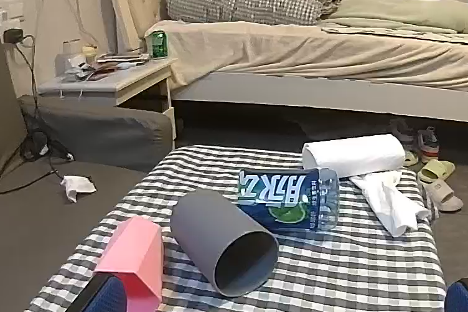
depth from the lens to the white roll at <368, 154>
approximately 53.5 cm

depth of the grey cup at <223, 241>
approximately 31.7 cm

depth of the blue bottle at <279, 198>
approximately 40.6 cm

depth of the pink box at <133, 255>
approximately 30.3 cm

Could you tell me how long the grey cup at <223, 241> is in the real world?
approximately 11.5 cm

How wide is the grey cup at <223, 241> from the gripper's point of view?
approximately 6.5 cm

